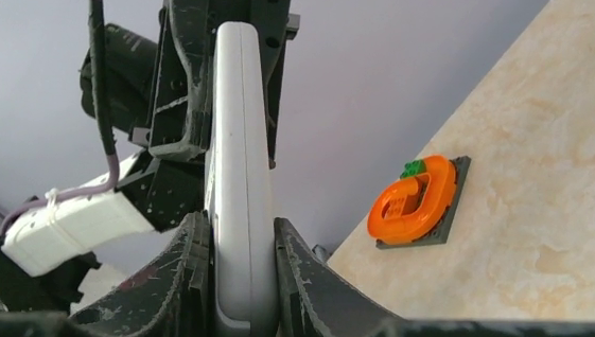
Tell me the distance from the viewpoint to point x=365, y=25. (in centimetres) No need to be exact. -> The camera is 72 cm from point x=365, y=25.
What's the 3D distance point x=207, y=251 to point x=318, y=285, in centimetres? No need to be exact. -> About 3 cm.
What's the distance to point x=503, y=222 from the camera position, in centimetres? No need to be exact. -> About 52 cm.
